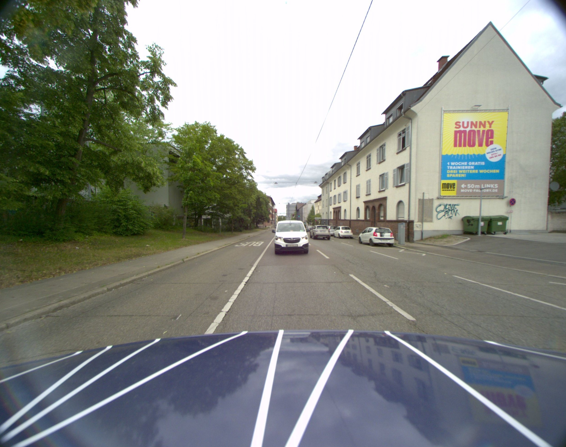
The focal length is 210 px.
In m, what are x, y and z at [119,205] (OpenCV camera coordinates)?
(-9.81, -1.06, 12.29)

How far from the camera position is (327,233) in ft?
66.9

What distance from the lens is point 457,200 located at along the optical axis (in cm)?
1639

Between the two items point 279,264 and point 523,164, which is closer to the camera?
point 279,264

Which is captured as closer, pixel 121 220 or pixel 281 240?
pixel 281 240

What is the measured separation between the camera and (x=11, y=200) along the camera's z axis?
690 cm

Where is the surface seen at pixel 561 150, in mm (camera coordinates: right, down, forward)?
(23254, -6107, 17431)

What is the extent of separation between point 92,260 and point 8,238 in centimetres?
340

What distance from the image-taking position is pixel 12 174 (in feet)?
21.8

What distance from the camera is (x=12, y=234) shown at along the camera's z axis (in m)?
7.98

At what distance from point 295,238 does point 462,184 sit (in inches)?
584

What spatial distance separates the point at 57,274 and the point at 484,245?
20.3 meters

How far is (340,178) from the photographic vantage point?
128ft

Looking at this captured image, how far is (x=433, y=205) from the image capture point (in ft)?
53.8

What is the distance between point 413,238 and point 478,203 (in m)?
5.61

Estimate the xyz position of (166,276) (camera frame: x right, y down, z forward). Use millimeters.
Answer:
(-3966, 1800, 6928)

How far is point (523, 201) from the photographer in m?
16.4

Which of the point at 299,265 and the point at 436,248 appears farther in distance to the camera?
the point at 436,248

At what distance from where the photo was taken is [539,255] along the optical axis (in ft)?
32.6

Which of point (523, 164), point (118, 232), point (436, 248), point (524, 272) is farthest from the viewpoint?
point (523, 164)

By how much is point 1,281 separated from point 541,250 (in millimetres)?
21116

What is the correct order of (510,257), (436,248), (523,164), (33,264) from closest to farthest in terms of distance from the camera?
(33,264) → (510,257) → (436,248) → (523,164)

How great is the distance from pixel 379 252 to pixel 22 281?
49.0ft
